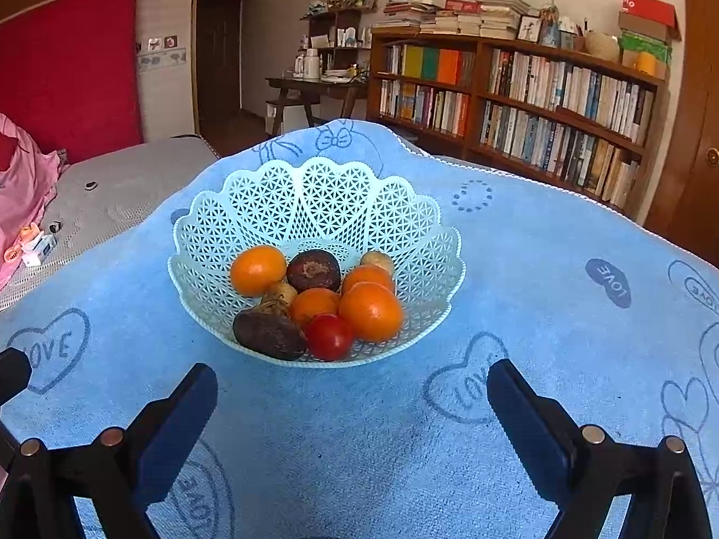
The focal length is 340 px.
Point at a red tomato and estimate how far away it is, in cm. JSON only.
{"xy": [329, 336], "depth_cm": 19.0}
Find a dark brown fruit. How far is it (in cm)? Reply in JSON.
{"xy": [269, 334], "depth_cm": 17.2}
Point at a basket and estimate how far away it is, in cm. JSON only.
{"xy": [257, 214], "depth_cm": 30.3}
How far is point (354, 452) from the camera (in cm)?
17.0
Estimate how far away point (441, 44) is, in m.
1.454
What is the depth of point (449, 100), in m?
1.522
